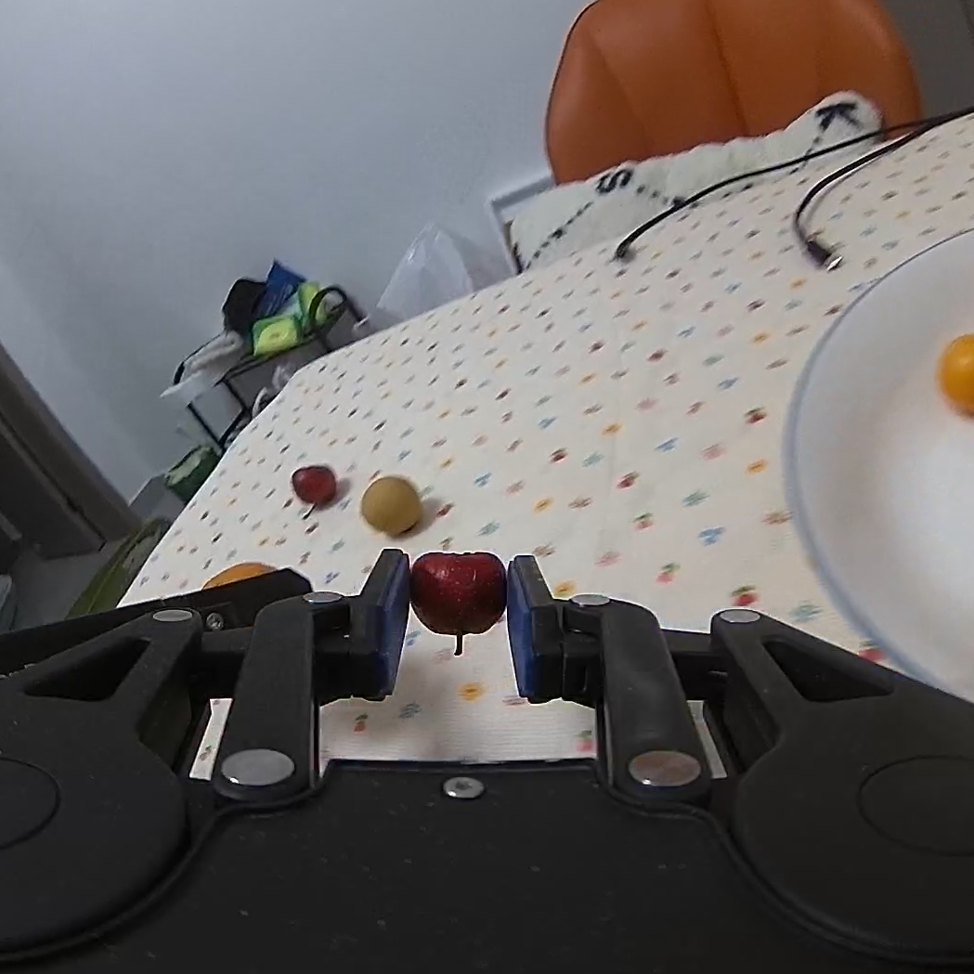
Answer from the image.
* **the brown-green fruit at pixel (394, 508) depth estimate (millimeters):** 301
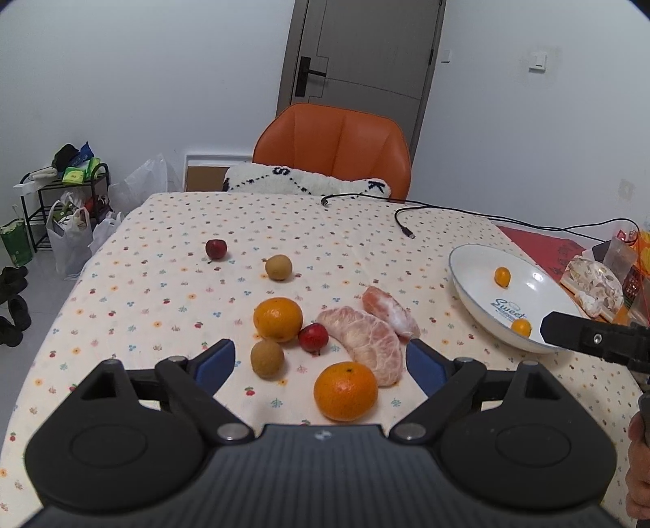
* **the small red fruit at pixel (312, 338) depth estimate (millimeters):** 229
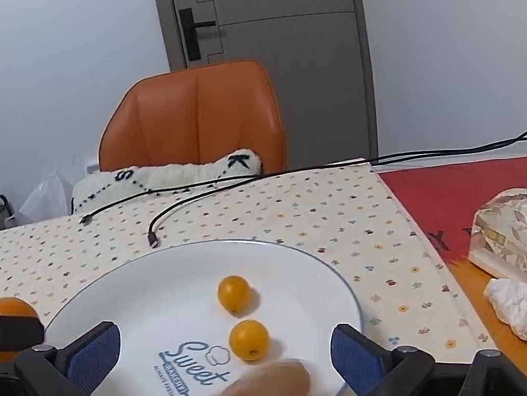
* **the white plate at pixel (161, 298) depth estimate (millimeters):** 295
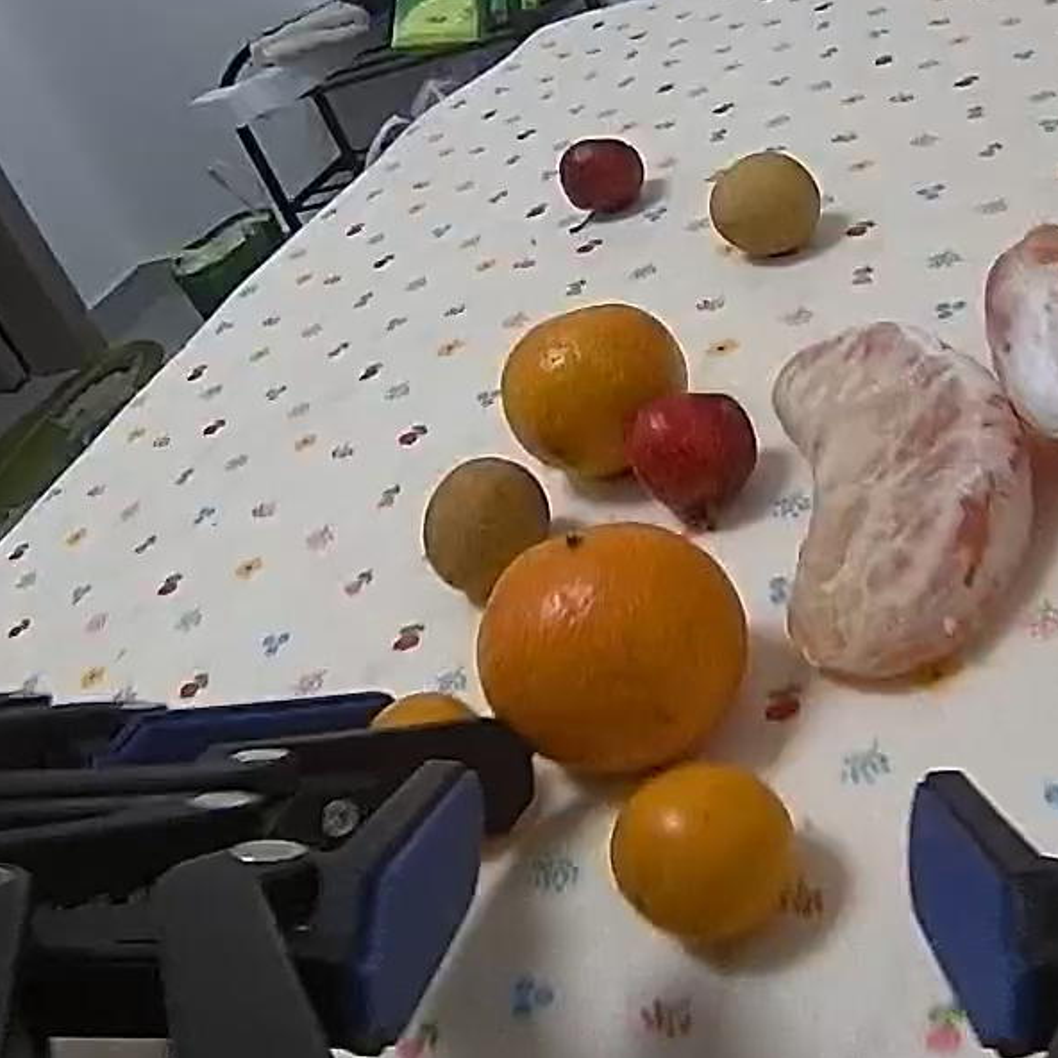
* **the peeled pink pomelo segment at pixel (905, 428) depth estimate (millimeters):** 231
